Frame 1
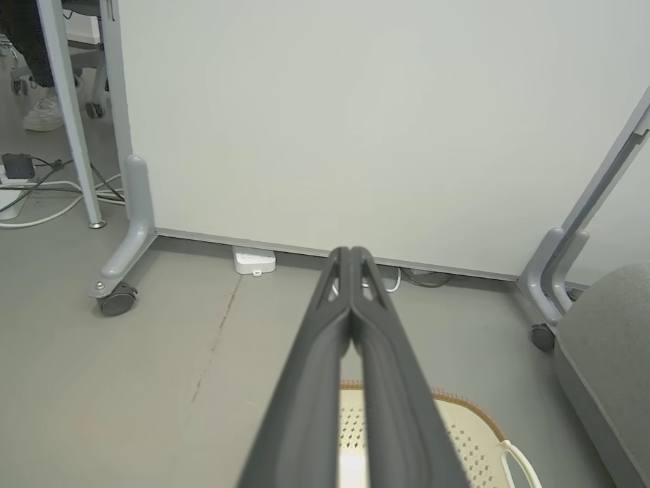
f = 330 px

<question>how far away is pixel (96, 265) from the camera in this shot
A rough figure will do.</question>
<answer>76 cm</answer>
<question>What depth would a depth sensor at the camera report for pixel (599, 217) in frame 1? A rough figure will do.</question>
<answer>74 cm</answer>
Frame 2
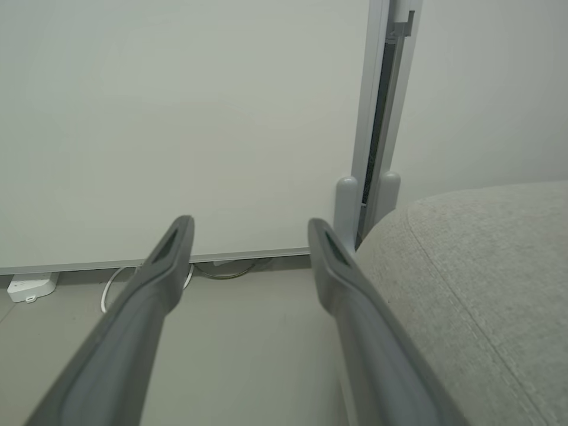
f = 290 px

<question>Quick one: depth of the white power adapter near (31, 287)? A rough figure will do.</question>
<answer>59 cm</answer>
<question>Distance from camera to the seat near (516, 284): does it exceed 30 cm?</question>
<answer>no</answer>
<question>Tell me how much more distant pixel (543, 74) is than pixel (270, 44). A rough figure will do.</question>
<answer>8 cm</answer>
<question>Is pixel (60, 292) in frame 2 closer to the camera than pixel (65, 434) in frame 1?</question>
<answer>no</answer>
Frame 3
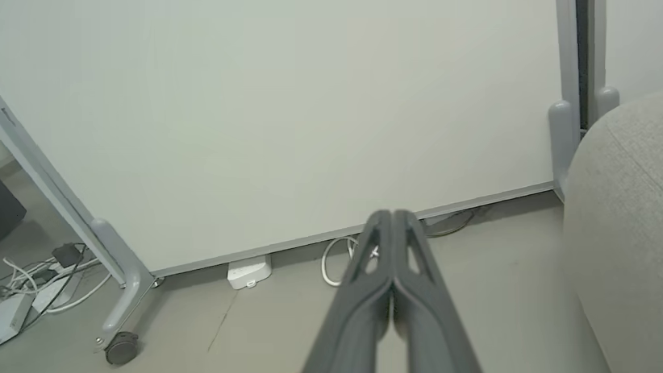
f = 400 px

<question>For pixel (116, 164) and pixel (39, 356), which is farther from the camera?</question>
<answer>pixel (39, 356)</answer>
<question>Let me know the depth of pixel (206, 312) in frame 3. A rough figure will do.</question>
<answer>90 cm</answer>
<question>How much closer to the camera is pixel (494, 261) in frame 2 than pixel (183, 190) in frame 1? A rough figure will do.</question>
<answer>51 cm</answer>
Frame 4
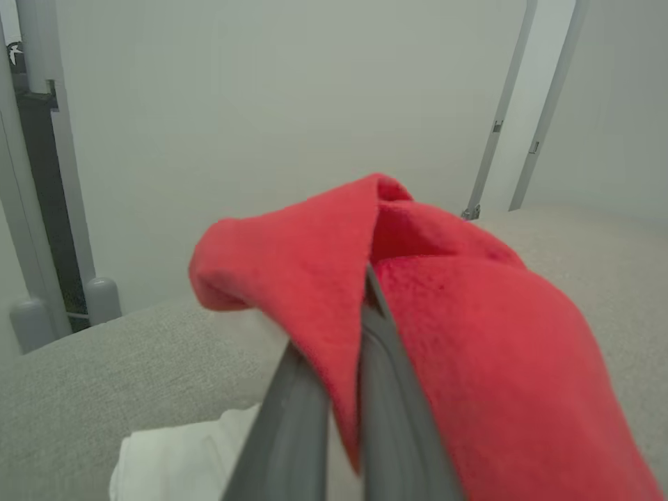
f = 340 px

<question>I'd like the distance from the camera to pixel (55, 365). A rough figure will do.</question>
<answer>23 cm</answer>
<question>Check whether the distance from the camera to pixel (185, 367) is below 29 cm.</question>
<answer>yes</answer>
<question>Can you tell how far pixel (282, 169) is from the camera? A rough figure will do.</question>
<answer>62 cm</answer>
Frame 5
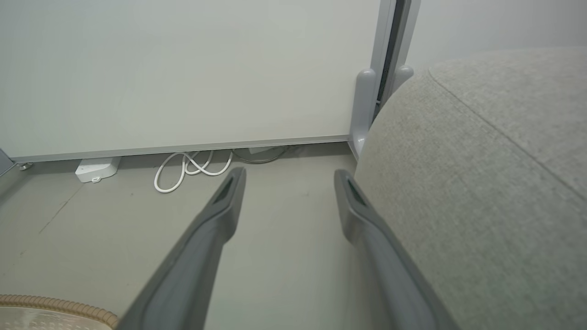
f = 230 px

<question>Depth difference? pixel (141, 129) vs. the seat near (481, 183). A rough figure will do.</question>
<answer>41 cm</answer>
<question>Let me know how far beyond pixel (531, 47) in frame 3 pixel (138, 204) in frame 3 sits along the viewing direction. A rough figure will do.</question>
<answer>28 cm</answer>
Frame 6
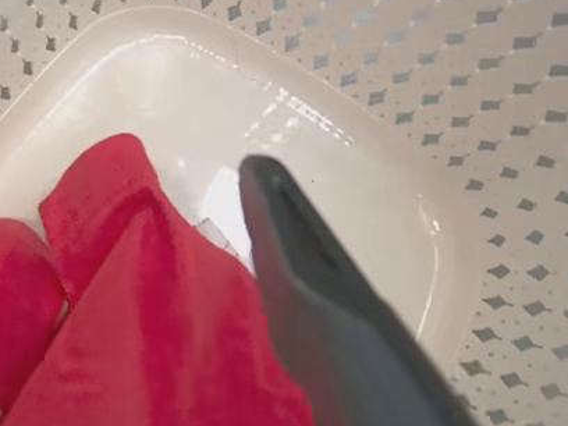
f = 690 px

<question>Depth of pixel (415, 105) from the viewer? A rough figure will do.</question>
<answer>24 cm</answer>
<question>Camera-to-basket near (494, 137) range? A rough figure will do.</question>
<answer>23 cm</answer>
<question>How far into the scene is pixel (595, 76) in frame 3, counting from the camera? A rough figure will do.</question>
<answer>61 cm</answer>
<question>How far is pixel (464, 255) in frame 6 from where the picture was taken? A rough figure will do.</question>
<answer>26 cm</answer>
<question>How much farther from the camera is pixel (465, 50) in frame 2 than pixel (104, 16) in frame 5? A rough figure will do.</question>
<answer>9 cm</answer>
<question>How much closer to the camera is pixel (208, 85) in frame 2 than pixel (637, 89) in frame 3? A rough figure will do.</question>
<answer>17 cm</answer>
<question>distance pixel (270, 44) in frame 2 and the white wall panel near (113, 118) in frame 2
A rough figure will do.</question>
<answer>27 cm</answer>
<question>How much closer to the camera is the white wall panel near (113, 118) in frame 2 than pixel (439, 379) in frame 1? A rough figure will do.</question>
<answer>21 cm</answer>
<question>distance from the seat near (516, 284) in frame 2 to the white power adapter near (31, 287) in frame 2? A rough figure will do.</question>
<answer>82 cm</answer>
